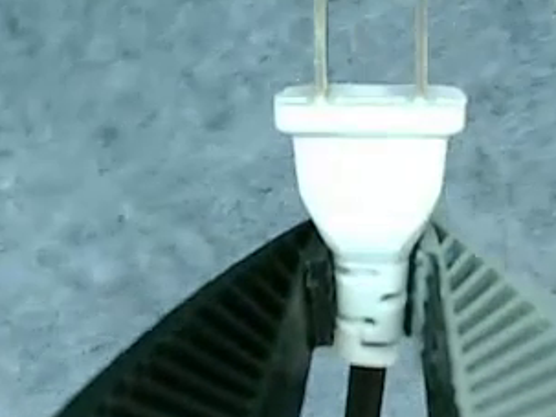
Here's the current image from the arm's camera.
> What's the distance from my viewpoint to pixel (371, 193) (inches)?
~4.6 inches.
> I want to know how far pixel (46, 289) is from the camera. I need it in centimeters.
~20.7 centimeters.
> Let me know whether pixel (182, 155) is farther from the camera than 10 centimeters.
Yes.
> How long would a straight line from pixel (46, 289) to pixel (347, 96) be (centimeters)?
~11.5 centimeters.
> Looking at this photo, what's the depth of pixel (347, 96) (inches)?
~4.6 inches.
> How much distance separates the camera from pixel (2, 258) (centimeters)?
~20.3 centimeters.
